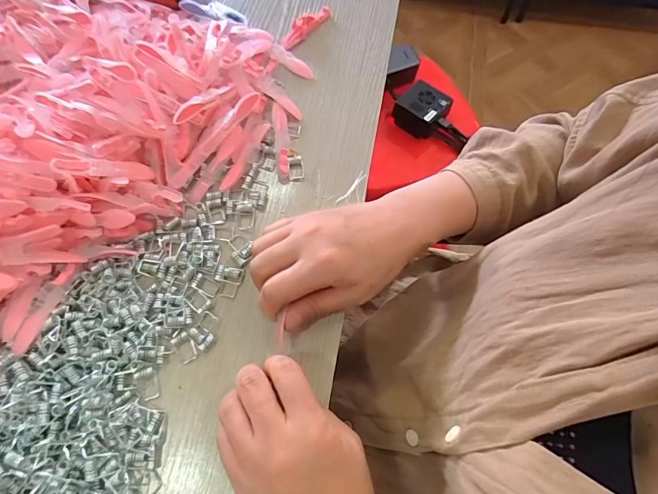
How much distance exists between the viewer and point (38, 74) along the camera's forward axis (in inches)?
13.56

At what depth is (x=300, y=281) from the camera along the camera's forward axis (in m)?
0.258

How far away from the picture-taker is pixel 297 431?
8.32 inches

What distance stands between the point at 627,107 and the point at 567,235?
15.1 centimetres

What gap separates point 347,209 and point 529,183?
0.153 meters

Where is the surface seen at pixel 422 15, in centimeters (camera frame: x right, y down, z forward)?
(34.1, -86.5, 148.7)

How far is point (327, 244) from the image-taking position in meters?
0.259

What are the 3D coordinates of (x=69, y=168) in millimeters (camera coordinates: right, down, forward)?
(-197, -59, 274)

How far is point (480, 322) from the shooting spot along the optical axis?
0.250 metres

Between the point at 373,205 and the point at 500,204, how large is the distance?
107mm

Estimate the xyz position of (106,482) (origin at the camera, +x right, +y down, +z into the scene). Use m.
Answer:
(-0.148, 0.157, 0.243)

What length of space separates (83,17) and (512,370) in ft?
1.603

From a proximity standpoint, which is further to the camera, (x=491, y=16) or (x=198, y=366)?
(x=491, y=16)

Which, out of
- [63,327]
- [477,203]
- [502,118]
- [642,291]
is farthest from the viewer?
[502,118]

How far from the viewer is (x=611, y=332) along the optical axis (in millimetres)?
184

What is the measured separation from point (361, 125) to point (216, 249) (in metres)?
0.184

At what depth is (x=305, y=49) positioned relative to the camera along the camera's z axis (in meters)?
0.407

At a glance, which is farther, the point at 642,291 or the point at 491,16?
the point at 491,16

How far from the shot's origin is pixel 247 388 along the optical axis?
22.4 centimetres

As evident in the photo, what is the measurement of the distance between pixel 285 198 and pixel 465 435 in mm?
222

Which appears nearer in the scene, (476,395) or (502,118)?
(476,395)

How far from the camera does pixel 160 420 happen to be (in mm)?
264

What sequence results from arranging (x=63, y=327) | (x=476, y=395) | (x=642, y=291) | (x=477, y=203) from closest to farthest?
(x=642, y=291) → (x=476, y=395) → (x=63, y=327) → (x=477, y=203)
